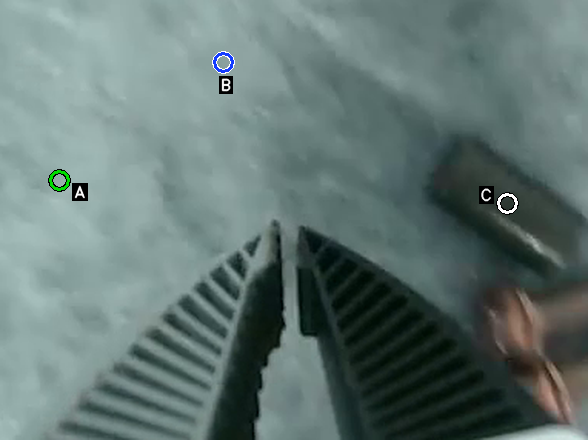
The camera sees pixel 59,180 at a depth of 16.4 cm.
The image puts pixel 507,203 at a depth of 15.8 cm.
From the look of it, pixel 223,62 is 15.9 cm from the camera.
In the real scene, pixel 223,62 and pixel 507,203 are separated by 7.3 cm, point to point.
